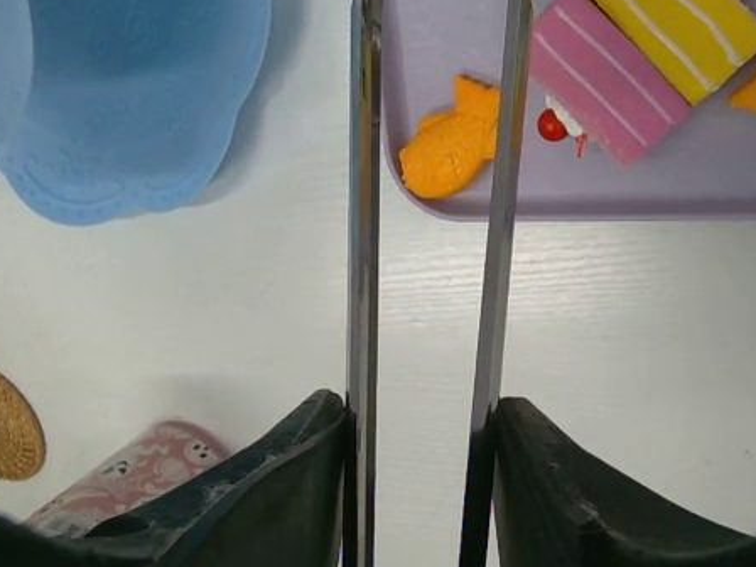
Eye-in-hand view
Input: Work out the camera-relative left/right, up/down and forward/back move that takes the lilac rectangular tray at (726,164) to the spot where the pink striped slice at (583,61) is. [cm]
Output: left by 6.5 cm / up by 3.2 cm / back by 2.5 cm
Input: Does the pink striped slice at (583,61) span more than 1 cm in width? Yes or no?
Output: yes
